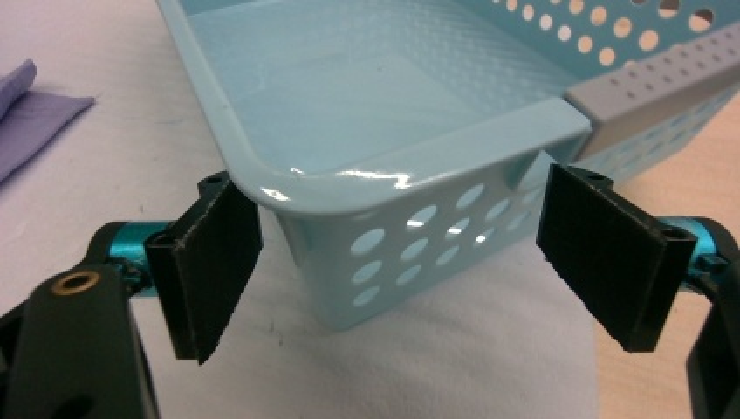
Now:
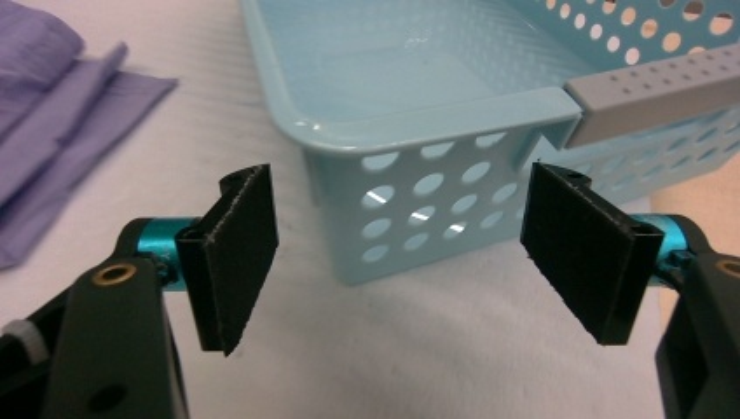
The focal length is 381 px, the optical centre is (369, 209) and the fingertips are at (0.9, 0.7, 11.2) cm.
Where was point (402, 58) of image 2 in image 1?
[352, 65]
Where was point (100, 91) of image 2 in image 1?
[3, 114]
